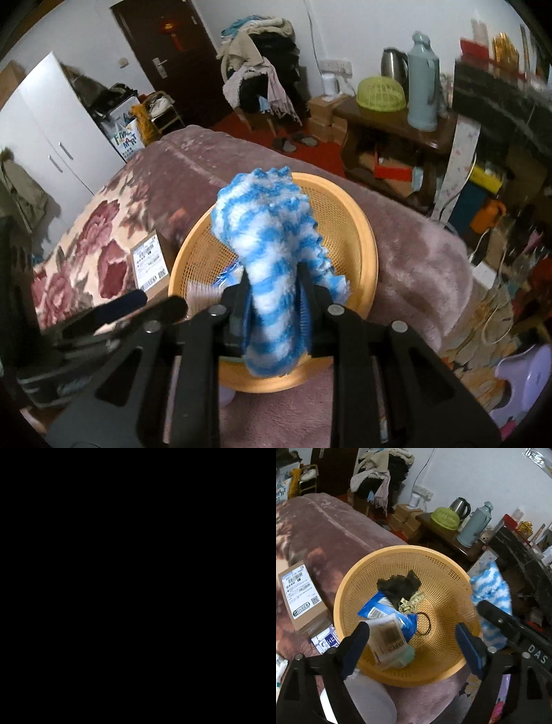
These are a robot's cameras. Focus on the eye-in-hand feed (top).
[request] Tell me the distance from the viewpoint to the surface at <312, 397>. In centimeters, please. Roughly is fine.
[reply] approx. 20 cm
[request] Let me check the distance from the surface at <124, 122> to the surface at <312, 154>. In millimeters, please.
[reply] approx. 1538 mm
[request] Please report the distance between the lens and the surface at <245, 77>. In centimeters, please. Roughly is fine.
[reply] approx. 123 cm
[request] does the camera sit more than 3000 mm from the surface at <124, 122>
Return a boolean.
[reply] false
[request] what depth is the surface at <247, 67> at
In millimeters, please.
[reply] approx. 1207 mm
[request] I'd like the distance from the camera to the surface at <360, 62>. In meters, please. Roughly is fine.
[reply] approx. 0.96 m
